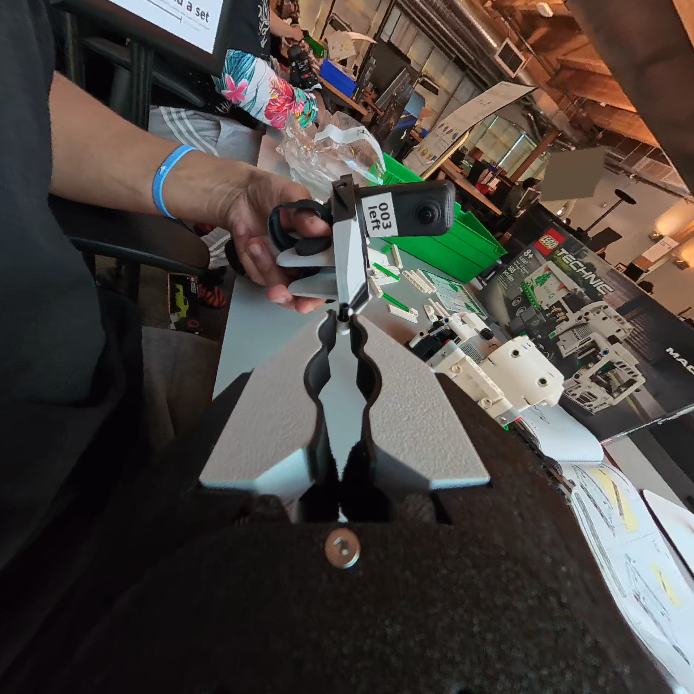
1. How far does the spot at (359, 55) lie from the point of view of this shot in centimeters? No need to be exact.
Looks like 367 centimetres.
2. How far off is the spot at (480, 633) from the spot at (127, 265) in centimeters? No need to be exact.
The distance is about 78 centimetres.
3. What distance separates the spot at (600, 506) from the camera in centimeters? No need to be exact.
I'd say 32 centimetres.
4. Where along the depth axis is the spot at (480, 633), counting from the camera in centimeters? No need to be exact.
4 centimetres, roughly.
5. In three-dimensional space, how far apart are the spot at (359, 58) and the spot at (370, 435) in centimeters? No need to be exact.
My estimate is 526 centimetres.
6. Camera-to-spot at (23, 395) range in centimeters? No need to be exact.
The depth is 15 centimetres.
